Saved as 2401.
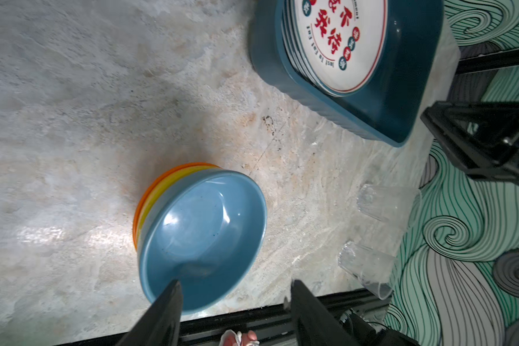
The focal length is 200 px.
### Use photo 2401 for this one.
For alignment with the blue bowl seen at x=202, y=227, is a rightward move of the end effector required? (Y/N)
N

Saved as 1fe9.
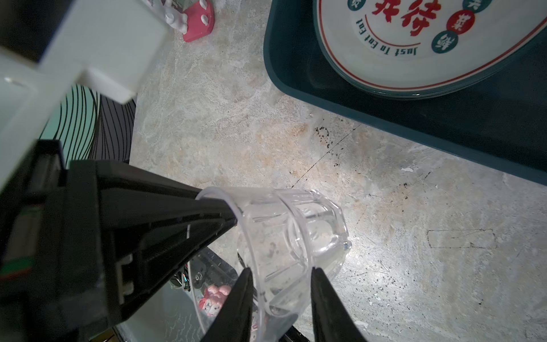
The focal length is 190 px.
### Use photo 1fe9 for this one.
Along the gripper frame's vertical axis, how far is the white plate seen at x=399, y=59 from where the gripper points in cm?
9.2 cm up

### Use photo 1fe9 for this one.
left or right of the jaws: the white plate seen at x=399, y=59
right

